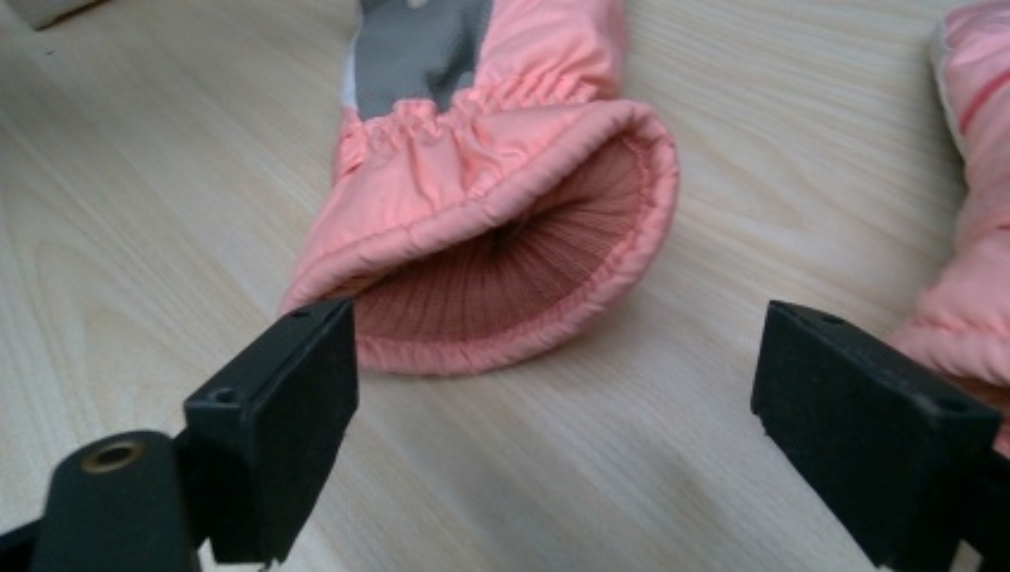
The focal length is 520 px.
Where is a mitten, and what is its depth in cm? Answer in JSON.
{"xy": [491, 225], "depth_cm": 10.3}
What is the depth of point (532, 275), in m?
0.13
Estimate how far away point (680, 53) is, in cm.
21.3
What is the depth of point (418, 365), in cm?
13.7
